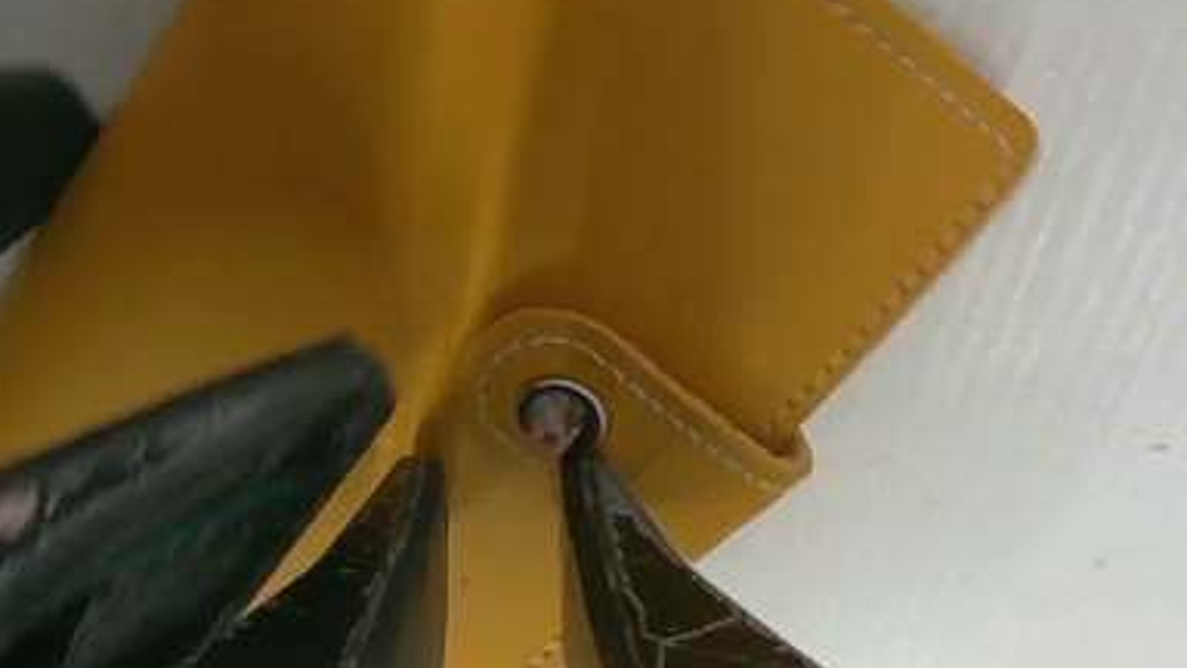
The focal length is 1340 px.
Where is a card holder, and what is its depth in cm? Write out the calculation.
Location: (508, 112)
Edge pixels: (156, 44), (771, 502)
Span in the image = sqrt((771 - 156)^2 + (502 - 44)^2) = 767 px
Physical span: about 8.4 cm
Distance from the camera = focal length * physical span / span in the image = 1340 * 8.4 / 767 = 14.7 cm
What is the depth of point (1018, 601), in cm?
17.4
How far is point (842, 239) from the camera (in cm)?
14.6
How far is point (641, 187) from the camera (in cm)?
14.3
